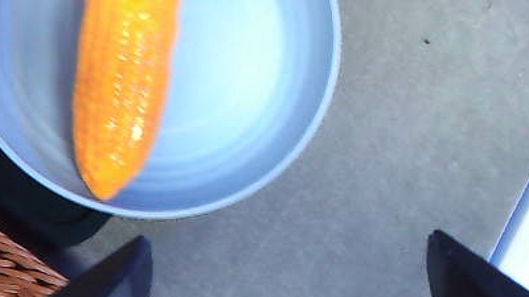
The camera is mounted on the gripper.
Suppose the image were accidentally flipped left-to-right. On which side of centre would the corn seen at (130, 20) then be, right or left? Right
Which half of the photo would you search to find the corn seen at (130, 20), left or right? Left
